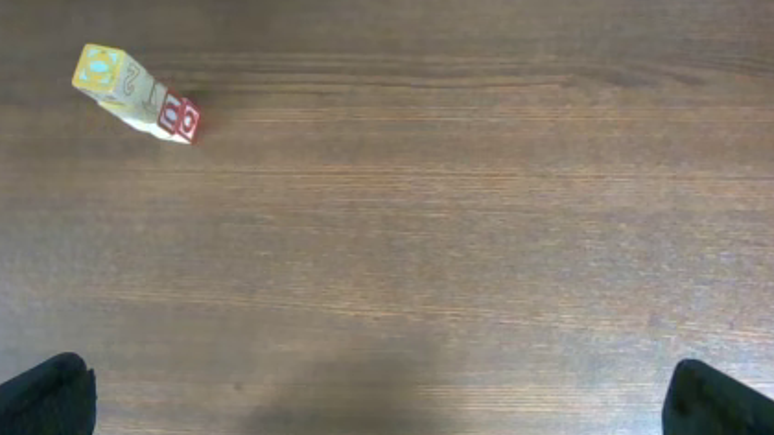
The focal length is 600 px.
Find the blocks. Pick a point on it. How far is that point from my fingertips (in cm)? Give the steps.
Where the fingertips would meet: pixel (374, 388), depth ~ 9.5 cm
Blocks: pixel (133, 96), depth ~ 41.3 cm
Forward = object depth - fingertip depth = 41.3 - 9.5 = 31.8 cm
Right of the fingertips ~ -16.7 cm
Down from the fingertips ~ -8.5 cm
Total distance = sqrt(forward**2 + right**2 + down**2) = sqrt(31.8**2 + (-16.7)**2 + (-8.5)**2) = 36.9 cm
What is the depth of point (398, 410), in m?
0.42
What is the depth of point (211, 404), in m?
0.44
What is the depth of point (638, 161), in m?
0.45
